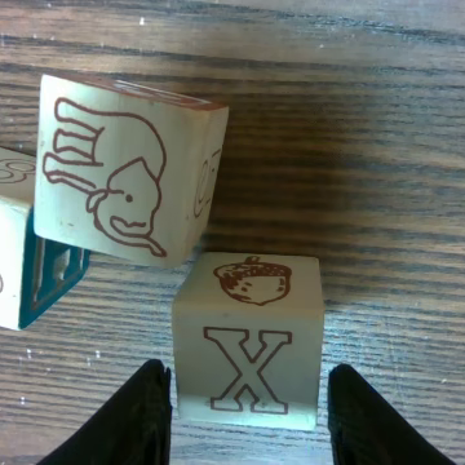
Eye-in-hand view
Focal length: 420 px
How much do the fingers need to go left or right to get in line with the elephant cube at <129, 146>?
left 2.3 cm

